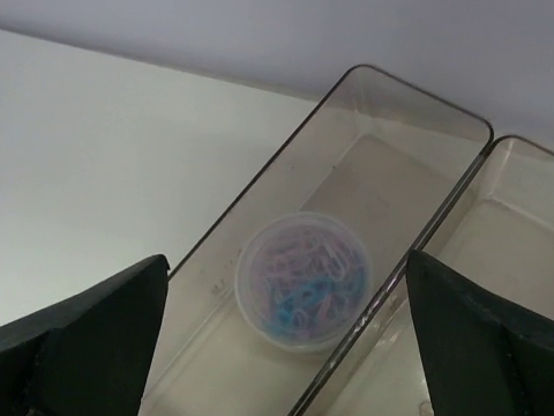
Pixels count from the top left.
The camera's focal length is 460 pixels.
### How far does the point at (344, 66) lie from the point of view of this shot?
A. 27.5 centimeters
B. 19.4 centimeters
A.

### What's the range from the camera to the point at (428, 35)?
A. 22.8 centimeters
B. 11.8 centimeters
A.

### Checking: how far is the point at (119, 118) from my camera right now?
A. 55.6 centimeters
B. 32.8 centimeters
B.

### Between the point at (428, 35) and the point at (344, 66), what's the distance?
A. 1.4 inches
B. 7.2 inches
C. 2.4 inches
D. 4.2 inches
C.

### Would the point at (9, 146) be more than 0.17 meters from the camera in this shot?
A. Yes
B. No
A.

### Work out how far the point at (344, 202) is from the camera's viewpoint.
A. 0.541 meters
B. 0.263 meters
B.

